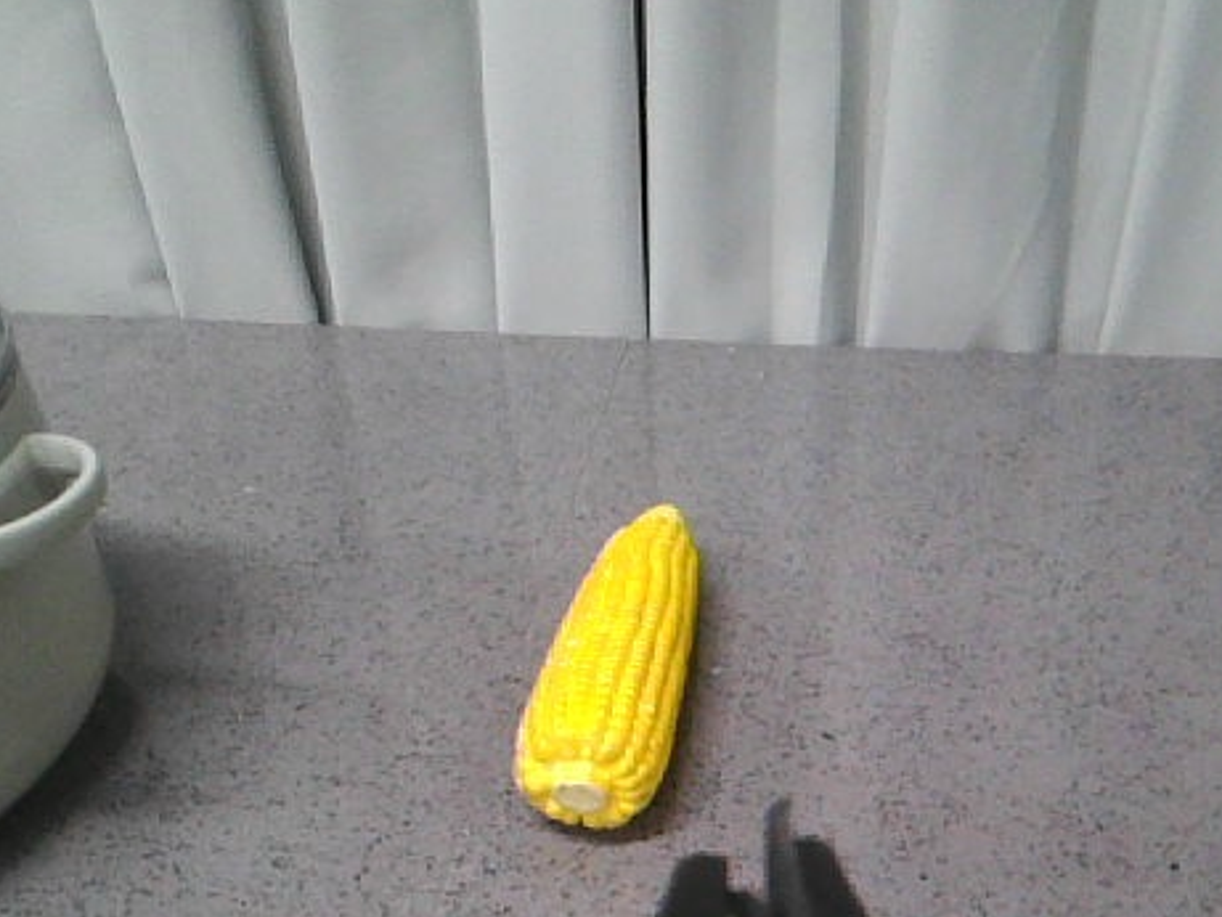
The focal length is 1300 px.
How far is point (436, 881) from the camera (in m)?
0.421
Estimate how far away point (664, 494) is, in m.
0.629
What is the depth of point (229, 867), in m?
0.425
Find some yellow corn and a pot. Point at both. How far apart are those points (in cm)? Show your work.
Yellow corn: at (597, 722), depth ≈ 41.8 cm
Pot: at (3, 597), depth ≈ 39.5 cm
Gap in the image plane ≈ 18.0 cm
Depth gap = 41.8 - 39.5 = 2.3 cm
Total distance = √(gap in the image plane² + depth gap²) = √(18.0² + 2.3²) = 18.1 cm
